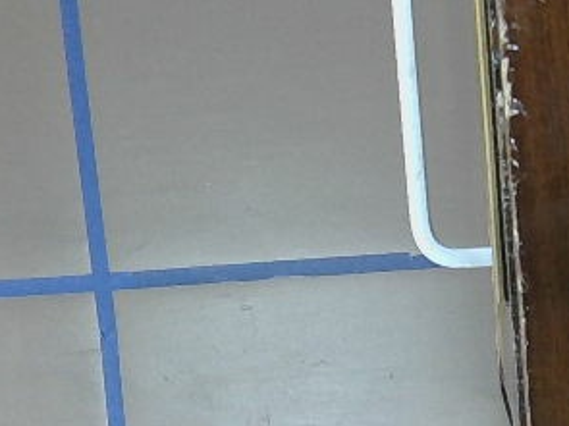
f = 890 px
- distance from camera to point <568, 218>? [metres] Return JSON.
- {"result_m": 0.274}
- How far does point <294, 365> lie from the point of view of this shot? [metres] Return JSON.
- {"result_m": 0.510}
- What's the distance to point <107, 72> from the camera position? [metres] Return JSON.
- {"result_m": 0.523}
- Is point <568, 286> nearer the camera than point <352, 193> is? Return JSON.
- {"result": true}
